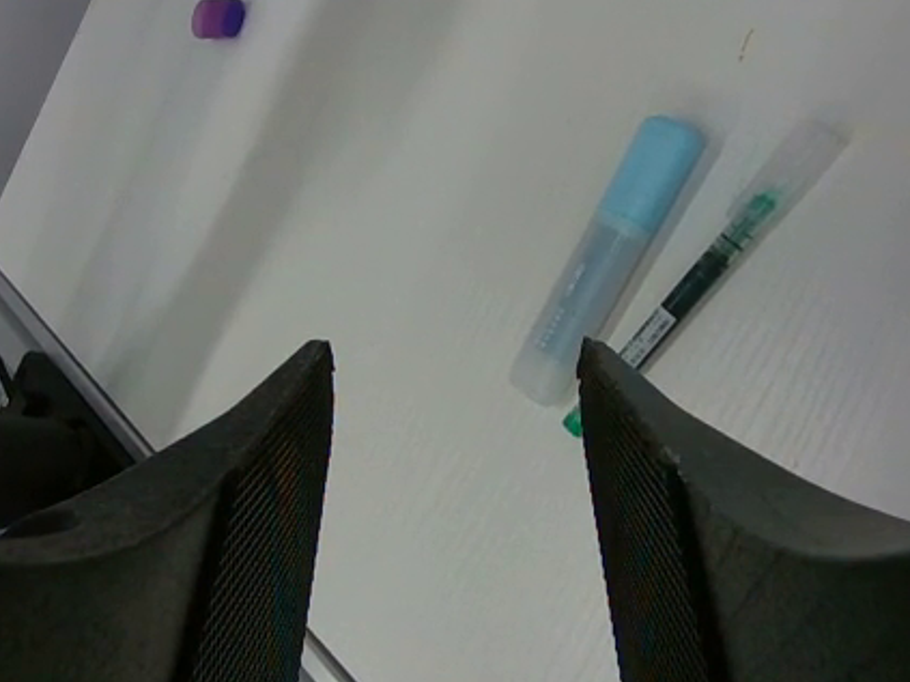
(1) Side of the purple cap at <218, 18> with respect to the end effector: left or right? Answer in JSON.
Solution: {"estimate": "left"}
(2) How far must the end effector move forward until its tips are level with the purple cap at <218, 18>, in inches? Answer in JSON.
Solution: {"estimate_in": 14}
